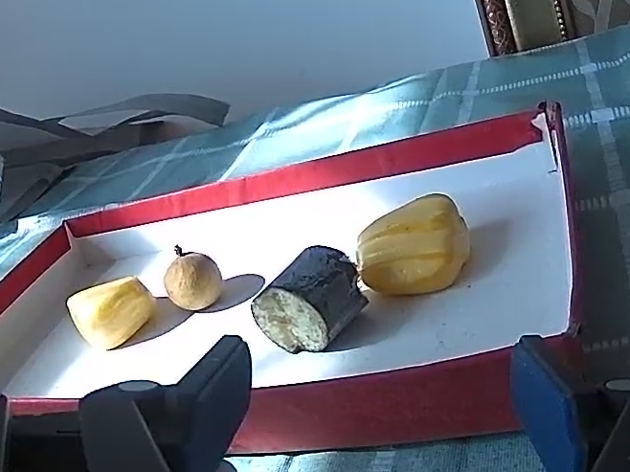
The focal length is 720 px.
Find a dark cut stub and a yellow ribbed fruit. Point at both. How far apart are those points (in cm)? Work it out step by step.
Dark cut stub: at (308, 310), depth ~ 27.1 cm
Yellow ribbed fruit: at (416, 243), depth ~ 29.9 cm
Difference across the image ~ 4.8 cm
Depth difference = 29.9 - 27.1 = 2.8 cm
Straight-line distance = sqrt(difference across the image**2 + depth difference**2) = sqrt(4.8**2 + 2.8**2) = 5.6 cm
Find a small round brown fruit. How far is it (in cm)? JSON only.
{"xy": [193, 280], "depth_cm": 33.4}
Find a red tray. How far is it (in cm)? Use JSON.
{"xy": [351, 418], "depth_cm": 21.5}
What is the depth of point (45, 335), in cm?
36.7
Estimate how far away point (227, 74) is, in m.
0.803
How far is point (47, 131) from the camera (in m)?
0.642
